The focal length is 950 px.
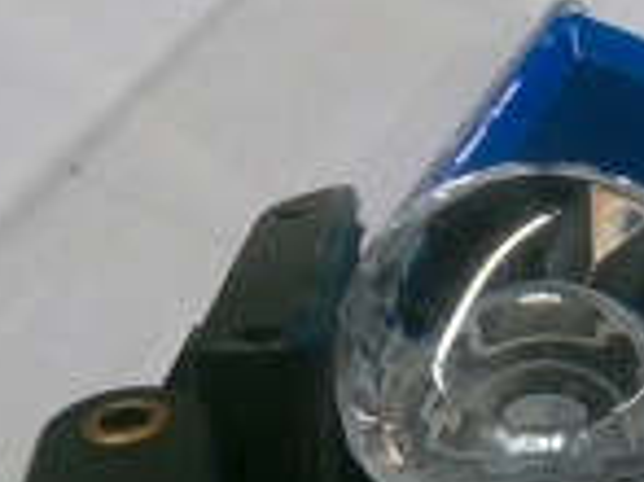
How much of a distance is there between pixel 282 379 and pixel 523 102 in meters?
0.10

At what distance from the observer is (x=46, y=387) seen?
170 millimetres

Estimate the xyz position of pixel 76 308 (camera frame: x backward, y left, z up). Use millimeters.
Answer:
(-178, 43, -13)

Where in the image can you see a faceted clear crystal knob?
(545, 383)

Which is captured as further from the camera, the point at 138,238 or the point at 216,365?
the point at 138,238

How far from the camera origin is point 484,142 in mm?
163

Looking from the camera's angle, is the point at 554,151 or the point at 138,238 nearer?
the point at 554,151

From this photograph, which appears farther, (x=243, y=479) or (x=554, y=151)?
(x=554, y=151)

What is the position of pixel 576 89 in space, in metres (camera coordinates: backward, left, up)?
(-0.169, -0.046, 0.027)

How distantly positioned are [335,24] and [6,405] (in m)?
0.10

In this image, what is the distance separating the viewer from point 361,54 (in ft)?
0.67

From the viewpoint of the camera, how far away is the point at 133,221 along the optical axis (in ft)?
0.62

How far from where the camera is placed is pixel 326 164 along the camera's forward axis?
0.19m

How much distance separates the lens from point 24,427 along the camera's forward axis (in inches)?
6.55

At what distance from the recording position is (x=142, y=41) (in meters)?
0.22

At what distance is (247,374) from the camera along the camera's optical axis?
0.08 metres

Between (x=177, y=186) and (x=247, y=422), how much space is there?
0.12m

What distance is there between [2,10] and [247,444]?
0.570 ft
